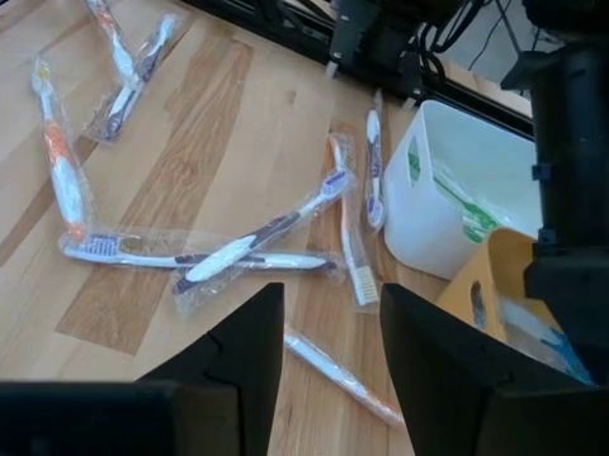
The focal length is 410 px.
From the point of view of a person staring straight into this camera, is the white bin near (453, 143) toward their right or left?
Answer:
left
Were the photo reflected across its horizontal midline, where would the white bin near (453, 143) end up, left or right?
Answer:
right
